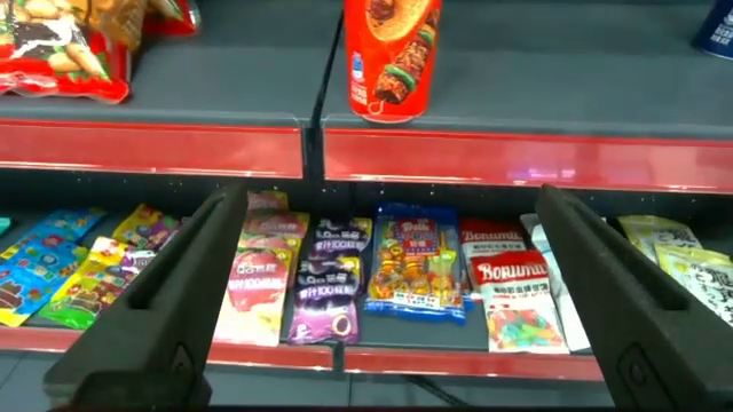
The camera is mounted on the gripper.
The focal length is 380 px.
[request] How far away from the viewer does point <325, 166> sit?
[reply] 11.7 inches.
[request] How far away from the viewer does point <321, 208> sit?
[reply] 29.9 inches.
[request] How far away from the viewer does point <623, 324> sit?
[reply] 3.5 inches.
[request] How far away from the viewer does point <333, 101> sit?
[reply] 12.3 inches.
